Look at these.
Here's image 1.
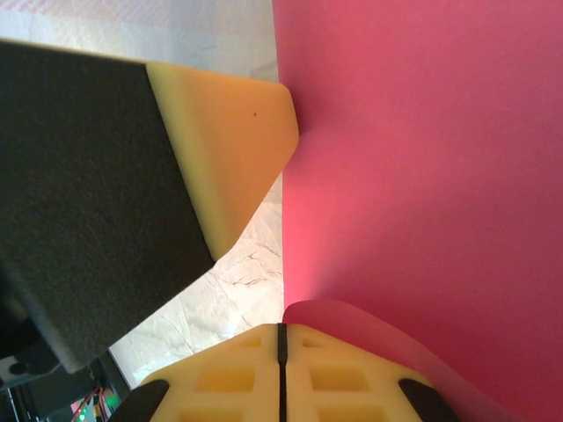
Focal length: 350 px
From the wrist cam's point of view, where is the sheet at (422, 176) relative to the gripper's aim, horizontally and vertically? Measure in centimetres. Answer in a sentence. Lining the jaws up with the sheet at (422, 176) requires a translation of 2.7 centimeters to the right and 4.9 centimeters up.
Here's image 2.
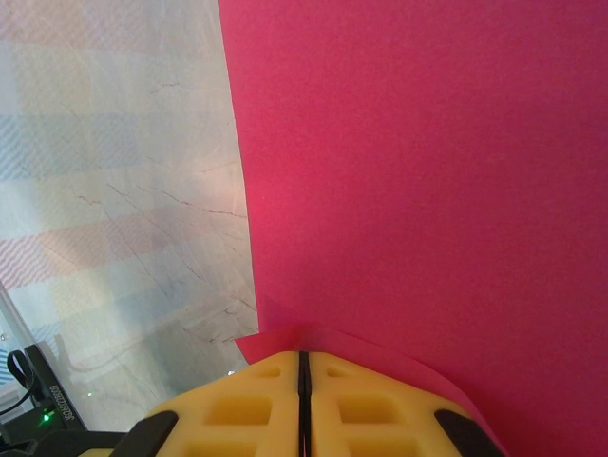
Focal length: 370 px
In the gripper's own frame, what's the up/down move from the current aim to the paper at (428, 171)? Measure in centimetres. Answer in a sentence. Looking through the wrist camera, the vertical separation between the gripper's forward line and the paper at (428, 171) is 5.4 centimeters up.
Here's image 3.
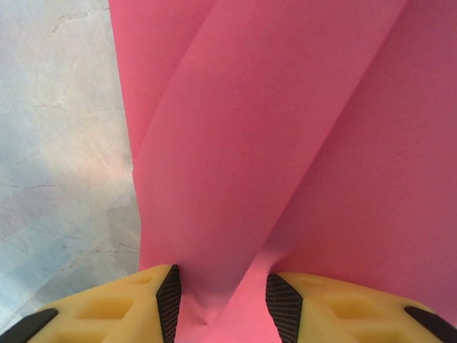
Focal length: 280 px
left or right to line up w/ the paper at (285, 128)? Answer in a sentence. For alignment with the paper at (285, 128), the direction of travel is right.
